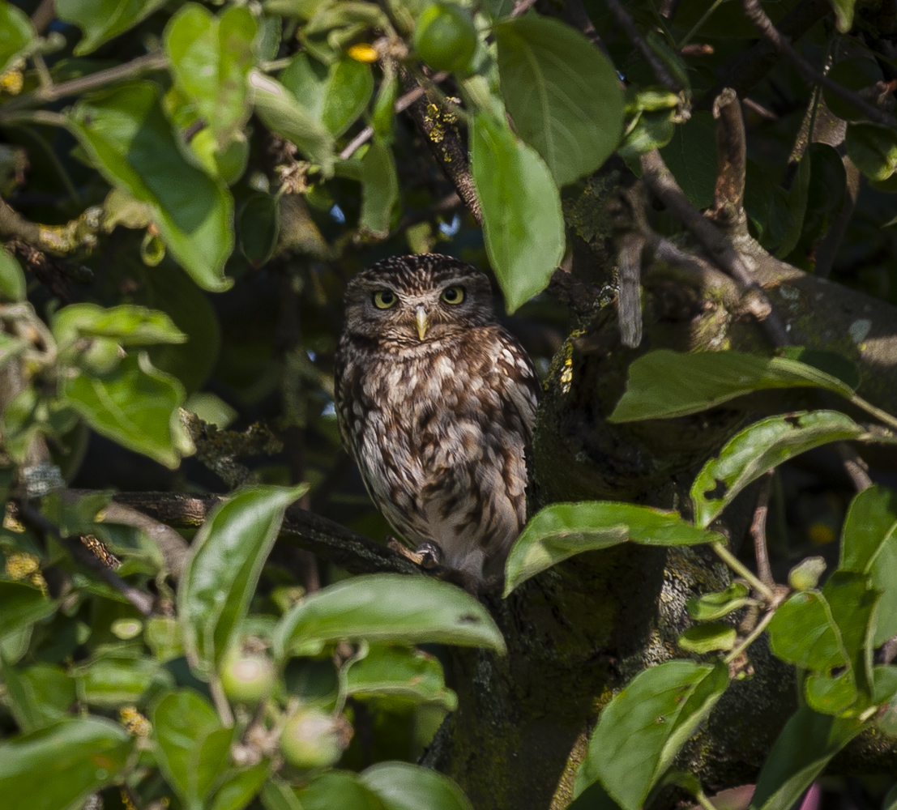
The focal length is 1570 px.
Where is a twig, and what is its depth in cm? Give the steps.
Location: (711, 244)
Endpoints: (643, 155), (787, 343)
Span in pixels = √((787 − 643)² + (343 − 155)²) = 237 px
Real span ≈ 12.8 cm
Distance from the camera = focal length × real span ÷ span in pixels = 1570 × 12.8 ÷ 237 = 84.8 cm
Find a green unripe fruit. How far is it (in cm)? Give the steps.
Location: (310, 739)
Endpoints: (283, 731), (342, 749)
Span in pixels = √((342 − 283)² + (749 − 731)²) = 62 px
Real span ≈ 2.7 cm
Distance from the camera = focal length × real span ÷ span in pixels = 1570 × 2.7 ÷ 62 = 68.4 cm
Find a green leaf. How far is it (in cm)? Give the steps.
Location: (709, 381)
Endpoints: (626, 390), (848, 386)
Span in pixels = √((848 − 626)² + (390 − 386)²) = 222 px
Real span ≈ 11.1 cm
Distance from the camera = focal length × real span ÷ span in pixels = 1570 × 11.1 ÷ 222 = 78.5 cm
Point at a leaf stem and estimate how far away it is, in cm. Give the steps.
Location: (744, 571)
Endpoints: (712, 543), (773, 600)
Span in pixels = √((773 − 712)² + (600 − 543)²) = 83 px
Real span ≈ 4.2 cm
Distance from the camera = focal length × real span ÷ span in pixels = 1570 × 4.2 ÷ 83 = 79.4 cm
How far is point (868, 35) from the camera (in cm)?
124.4
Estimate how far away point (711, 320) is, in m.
0.836
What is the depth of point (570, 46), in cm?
78.1
